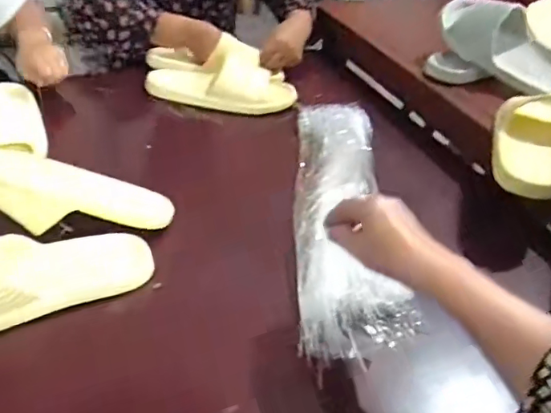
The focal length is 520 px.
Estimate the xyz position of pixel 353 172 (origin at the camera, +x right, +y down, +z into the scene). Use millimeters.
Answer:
(111, -49, 746)

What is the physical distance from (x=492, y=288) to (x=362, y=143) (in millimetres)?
439

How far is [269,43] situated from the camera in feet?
3.264

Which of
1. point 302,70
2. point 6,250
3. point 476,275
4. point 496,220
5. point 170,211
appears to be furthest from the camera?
point 302,70

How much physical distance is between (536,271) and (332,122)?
376 mm

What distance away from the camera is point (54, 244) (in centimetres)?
59.0

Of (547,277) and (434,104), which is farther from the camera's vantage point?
(434,104)

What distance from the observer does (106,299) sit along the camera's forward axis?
60.3cm

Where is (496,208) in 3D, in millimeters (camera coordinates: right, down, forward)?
(317, 3, 748)

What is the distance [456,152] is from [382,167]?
0.247m

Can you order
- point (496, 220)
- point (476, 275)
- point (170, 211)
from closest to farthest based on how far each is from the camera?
point (476, 275) → point (170, 211) → point (496, 220)

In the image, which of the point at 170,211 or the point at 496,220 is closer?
the point at 170,211

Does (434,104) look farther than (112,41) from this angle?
No

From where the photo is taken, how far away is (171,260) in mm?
628

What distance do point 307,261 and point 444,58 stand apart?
1.734 ft

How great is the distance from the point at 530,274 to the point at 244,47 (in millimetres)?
621

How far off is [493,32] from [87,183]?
2.247ft

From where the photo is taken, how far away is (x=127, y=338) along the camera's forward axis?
23.52 inches

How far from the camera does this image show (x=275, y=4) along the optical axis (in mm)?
1207

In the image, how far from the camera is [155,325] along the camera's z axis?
0.601 metres

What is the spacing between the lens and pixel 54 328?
22.94 inches

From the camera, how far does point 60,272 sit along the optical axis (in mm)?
585

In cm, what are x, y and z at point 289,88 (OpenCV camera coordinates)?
(2.7, -21.8, 96.4)
